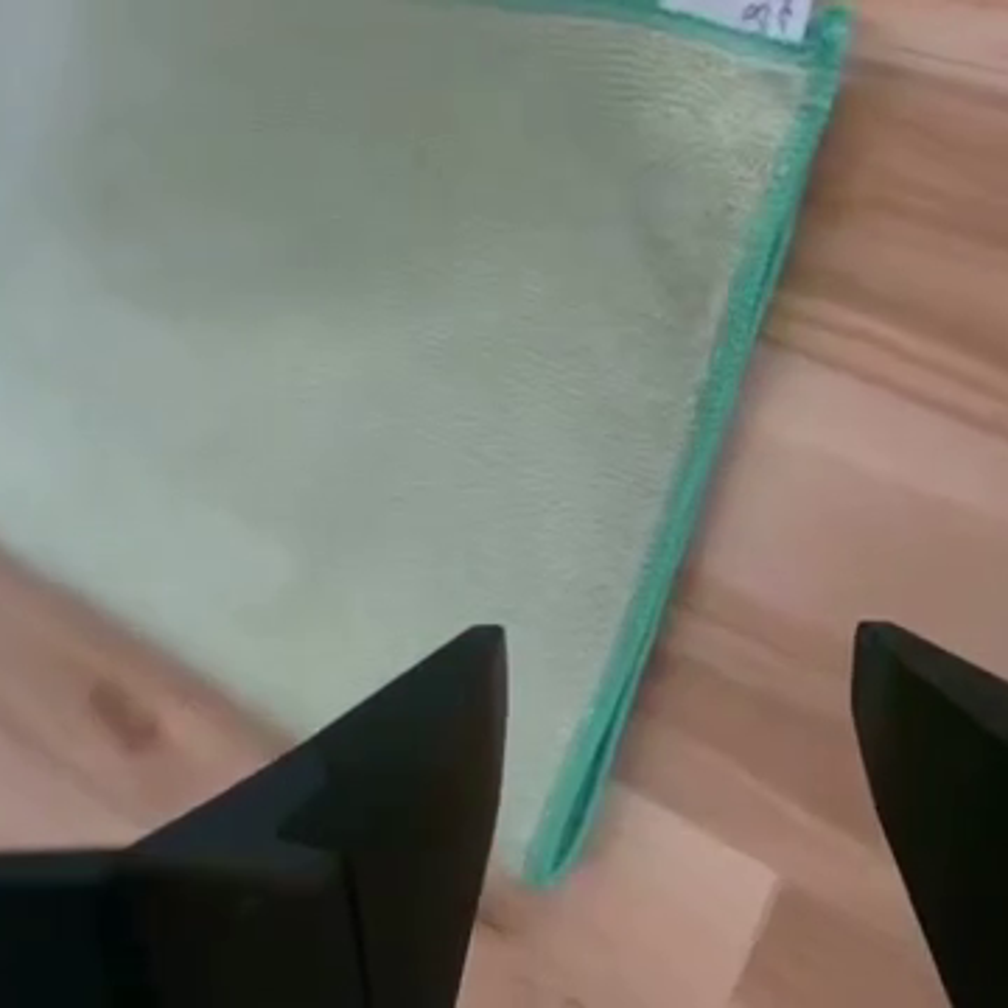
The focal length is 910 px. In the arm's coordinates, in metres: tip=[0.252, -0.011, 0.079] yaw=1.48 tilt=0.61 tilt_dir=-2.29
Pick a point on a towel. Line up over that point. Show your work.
Towel: at (273, 309)
Where the gripper would land: (873, 587)
Gap right in the image: about -0.165 m
Gap up in the image: about 0.071 m
Image right, in the arm's axes = (cos(yaw), sin(yaw)) = (cos(1.48), sin(1.48)) = (0.091, 0.996)
Image up, in the arm's axes = (-sin(yaw), cos(yaw)) = (-0.996, 0.091)
Move = gap right * image right + gap up * image up = -0.165 * (0.091, 0.996) + 0.071 * (-0.996, 0.091) = (-0.086, -0.158) m
Target = tip + move = (0.252, -0.011) + (-0.086, -0.158) = (0.166, -0.169) m
Length of the move = sqrt((-0.086)^2 + (-0.158)^2) = 0.180 m
Lined up before moving (within 0.02 m)? 0.180 >= 0.02, so no
